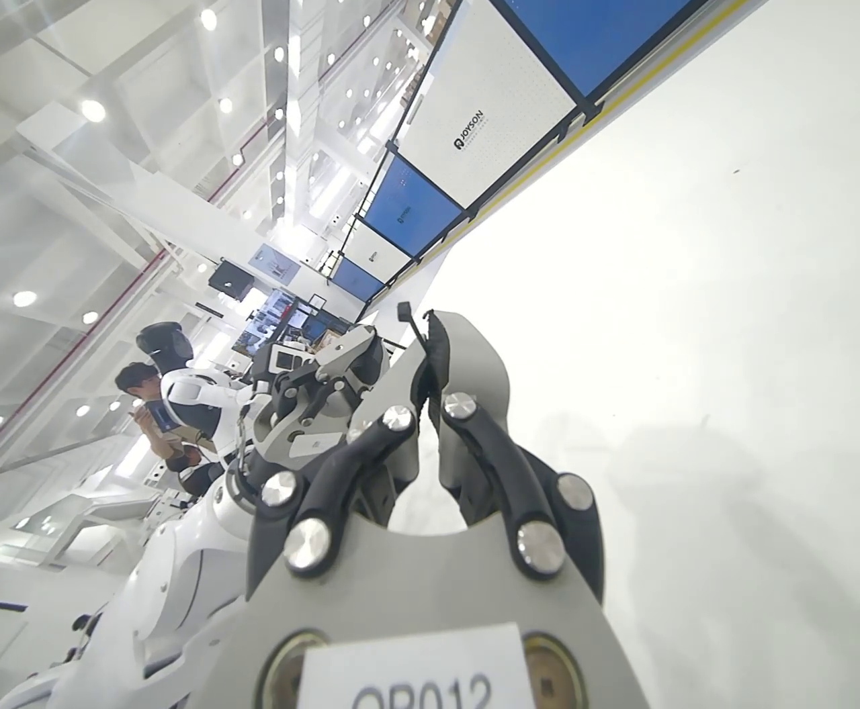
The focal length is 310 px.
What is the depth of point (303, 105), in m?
5.149
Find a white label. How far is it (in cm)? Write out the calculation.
Position in the image: (476, 668)
Opposite edges: (303, 666), (526, 666)
Size in the image = 526 - 303 = 223 px
True size ~ 3.3 cm
Distance from the camera = focal length * true size / size in the image = 310 * 3.3 / 223 = 4.6 cm
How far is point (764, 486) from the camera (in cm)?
11.9
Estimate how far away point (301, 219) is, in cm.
578.3
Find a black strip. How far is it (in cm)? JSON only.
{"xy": [583, 107], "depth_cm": 202.2}
